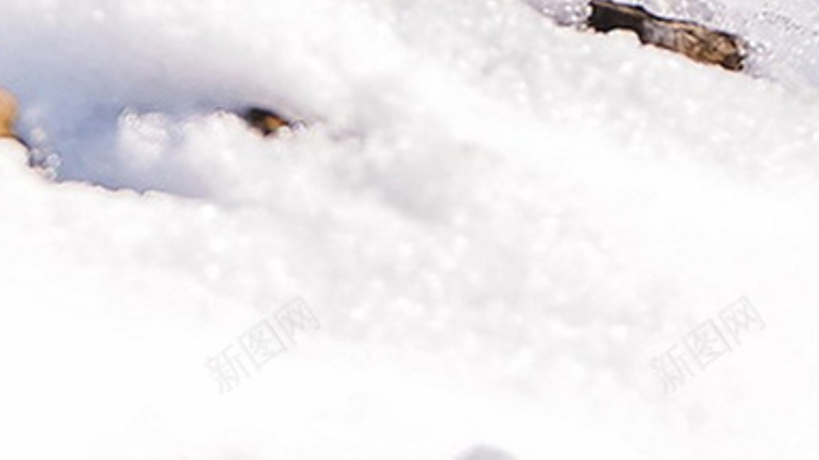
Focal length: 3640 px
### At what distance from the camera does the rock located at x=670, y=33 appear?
1235 millimeters from the camera.

